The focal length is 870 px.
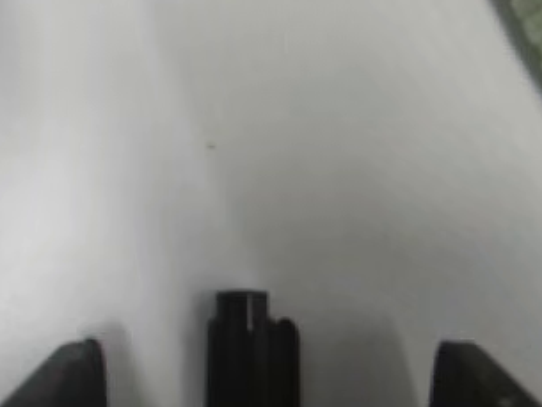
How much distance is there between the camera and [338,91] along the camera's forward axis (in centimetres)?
13.7

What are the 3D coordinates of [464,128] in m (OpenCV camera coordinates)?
(0.031, -0.012, 0.139)

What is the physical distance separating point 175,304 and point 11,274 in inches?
0.96

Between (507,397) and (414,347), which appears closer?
(507,397)

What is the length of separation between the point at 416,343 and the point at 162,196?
4.5 centimetres

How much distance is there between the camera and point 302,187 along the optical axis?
135 millimetres

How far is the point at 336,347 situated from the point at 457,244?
0.081 ft

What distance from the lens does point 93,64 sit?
13.2cm

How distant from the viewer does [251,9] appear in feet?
0.445

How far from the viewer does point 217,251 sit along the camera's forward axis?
13.2 centimetres

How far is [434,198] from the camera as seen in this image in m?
0.137

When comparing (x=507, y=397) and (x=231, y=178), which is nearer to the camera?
(x=507, y=397)

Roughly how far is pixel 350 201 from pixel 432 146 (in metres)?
0.016

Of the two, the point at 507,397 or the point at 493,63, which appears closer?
the point at 507,397

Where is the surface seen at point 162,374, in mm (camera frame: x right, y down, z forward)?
(-16, 25, 130)

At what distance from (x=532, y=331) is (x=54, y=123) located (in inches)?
3.14

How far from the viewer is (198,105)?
13.3cm

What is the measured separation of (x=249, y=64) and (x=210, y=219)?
25 millimetres

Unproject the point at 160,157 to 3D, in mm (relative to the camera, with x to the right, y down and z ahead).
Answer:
(-17, -7, 132)

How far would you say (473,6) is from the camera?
0.141 metres

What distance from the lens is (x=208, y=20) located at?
13.5 cm
